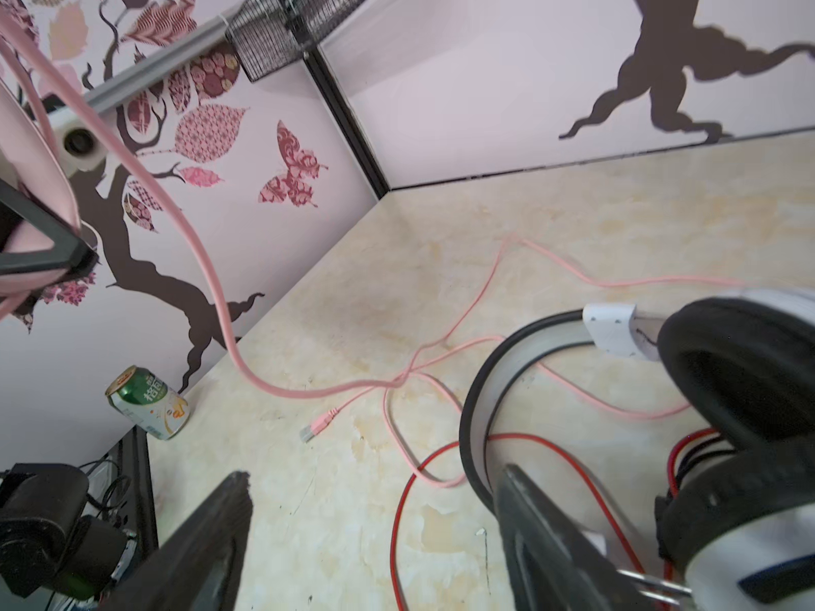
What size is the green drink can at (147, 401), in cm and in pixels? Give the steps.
True size ≈ 11.7 cm
Edge pixels: (117, 378), (180, 427)
Size in the image = √((180 − 117)² + (427 − 378)²) = 80 px
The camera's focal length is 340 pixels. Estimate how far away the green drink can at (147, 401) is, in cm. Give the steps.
Depth = focal length × true size ÷ size in the image = 340 × 11.7 ÷ 80 = 49.7 cm
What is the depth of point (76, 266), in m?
0.212
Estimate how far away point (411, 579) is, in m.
0.242
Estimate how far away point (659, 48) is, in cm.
41.1
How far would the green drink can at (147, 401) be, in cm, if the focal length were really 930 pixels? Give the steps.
Depth = focal length × true size ÷ size in the image = 930 × 11.7 ÷ 80 = 136.0 cm
